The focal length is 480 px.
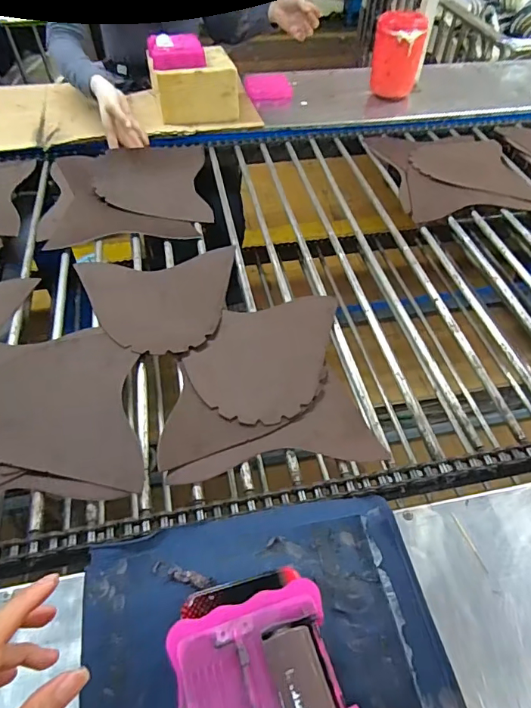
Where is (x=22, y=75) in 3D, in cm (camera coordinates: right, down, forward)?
(-73.8, -84.6, 144.6)

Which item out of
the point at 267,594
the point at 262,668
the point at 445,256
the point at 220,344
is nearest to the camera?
the point at 262,668

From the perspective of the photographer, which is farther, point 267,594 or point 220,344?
point 220,344

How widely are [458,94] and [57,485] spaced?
1.283 m

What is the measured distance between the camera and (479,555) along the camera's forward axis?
18.78 inches

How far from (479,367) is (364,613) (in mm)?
369

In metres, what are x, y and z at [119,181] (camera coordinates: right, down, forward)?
(-0.278, -0.326, 0.904)

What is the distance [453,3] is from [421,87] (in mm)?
571

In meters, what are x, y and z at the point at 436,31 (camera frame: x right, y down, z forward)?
(0.584, -1.105, 1.632)

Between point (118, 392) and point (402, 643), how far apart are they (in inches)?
16.39

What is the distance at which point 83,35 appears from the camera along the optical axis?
1.055 m

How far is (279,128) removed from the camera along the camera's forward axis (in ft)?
3.557

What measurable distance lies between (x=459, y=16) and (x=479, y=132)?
70.0 cm

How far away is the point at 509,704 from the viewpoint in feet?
1.322

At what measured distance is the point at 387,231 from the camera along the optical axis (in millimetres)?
865

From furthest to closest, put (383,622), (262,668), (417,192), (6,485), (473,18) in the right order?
(473,18) > (417,192) > (6,485) > (383,622) > (262,668)

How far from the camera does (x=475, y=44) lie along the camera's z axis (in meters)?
1.477

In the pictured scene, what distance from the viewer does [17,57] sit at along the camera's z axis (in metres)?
1.415

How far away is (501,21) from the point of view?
4.945 feet

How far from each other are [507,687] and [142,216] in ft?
2.696

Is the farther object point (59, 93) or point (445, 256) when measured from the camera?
point (59, 93)

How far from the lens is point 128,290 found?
2.416ft

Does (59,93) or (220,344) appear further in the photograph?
(59,93)
